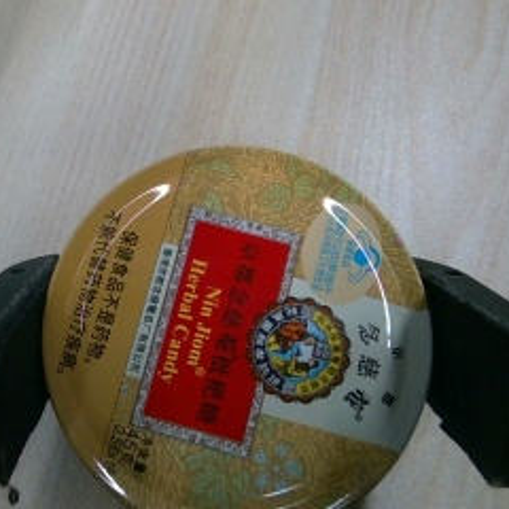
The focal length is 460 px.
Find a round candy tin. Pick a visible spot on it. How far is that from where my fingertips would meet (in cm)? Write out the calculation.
Where the fingertips would meet: at (226, 285), depth ~ 11.4 cm
Round candy tin: at (238, 325), depth ~ 7.2 cm
Forward = object depth - fingertip depth = 7.2 - 11.4 = -4.2 cm
Right of the fingertips ~ -0.1 cm
Down from the fingertips ~ 0.4 cm
Total distance = sqrt(forward**2 + right**2 + down**2) = sqrt((-4.2)**2 + (-0.1)**2 + 0.4**2) = 4.2 cm
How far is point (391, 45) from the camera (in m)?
0.119
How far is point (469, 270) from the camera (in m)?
0.109
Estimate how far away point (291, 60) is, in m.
0.118
